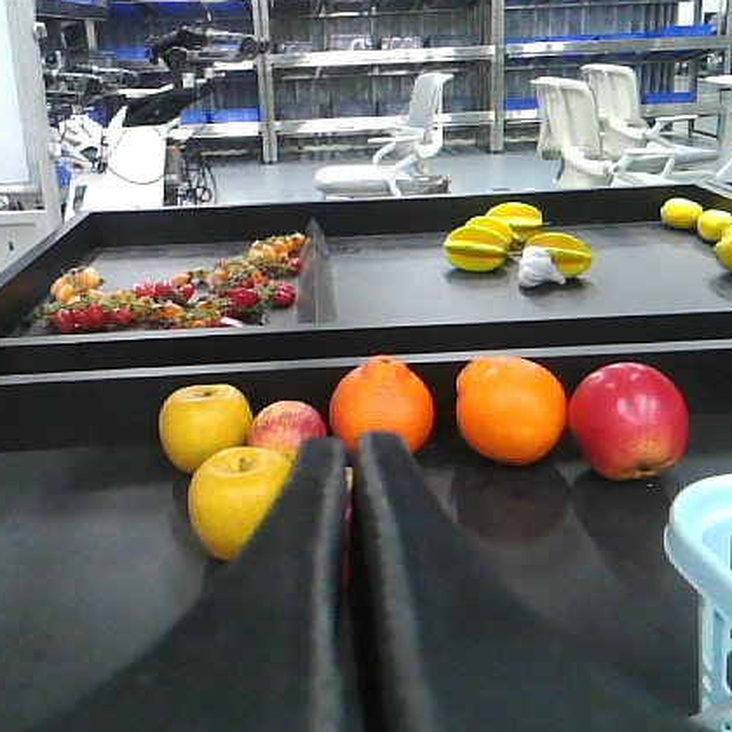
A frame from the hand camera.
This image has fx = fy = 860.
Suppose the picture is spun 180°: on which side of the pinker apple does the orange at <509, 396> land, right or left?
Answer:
left
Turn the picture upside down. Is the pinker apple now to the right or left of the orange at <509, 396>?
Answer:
right
